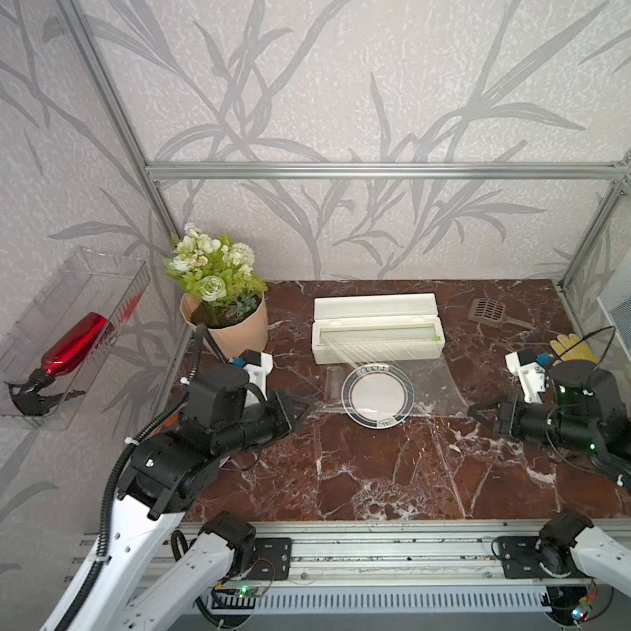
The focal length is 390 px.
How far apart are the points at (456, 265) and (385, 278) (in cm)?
23.0
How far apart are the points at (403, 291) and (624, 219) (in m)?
0.621
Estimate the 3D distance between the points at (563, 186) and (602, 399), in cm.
75.8
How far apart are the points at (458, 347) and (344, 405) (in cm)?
36.6
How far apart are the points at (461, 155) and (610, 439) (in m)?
0.739
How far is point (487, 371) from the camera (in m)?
1.027
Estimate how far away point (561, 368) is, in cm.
50.8
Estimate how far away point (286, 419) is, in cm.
55.4
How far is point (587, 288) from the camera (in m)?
1.180
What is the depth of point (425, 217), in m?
1.103
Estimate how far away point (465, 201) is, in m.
1.063
